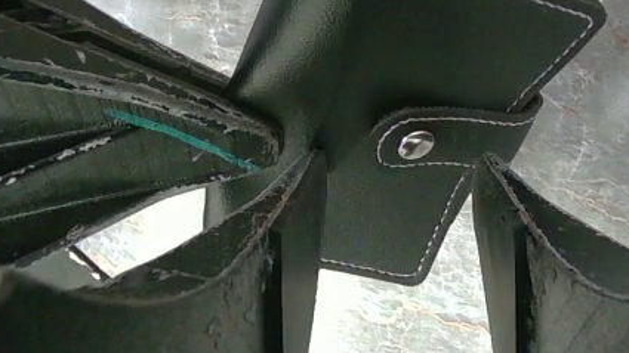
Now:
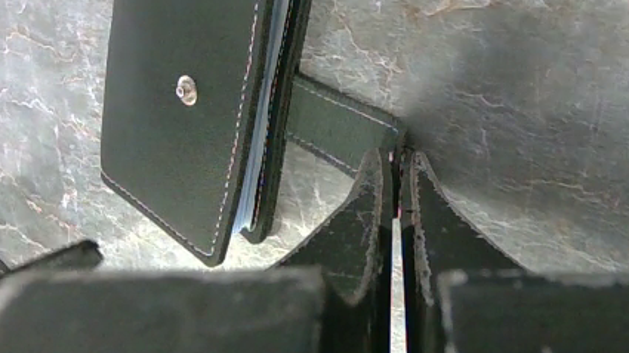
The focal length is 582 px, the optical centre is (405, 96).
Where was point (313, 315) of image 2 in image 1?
on the gripper
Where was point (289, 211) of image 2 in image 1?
hidden
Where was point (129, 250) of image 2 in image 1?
hidden
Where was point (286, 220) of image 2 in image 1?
hidden
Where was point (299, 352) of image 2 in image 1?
on the gripper
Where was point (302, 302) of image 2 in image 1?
on the gripper
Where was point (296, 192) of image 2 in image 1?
hidden
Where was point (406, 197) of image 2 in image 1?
on the gripper
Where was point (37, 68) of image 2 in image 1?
out of view
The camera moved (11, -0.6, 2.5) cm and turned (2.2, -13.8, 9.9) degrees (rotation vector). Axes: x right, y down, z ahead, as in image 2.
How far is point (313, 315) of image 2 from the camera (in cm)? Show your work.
In image 1: it moves with the camera, so can't triangulate
Depth ≈ 3.4 cm
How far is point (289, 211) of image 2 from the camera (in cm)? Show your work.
In image 1: hidden, so can't triangulate
Depth ≈ 18.7 cm
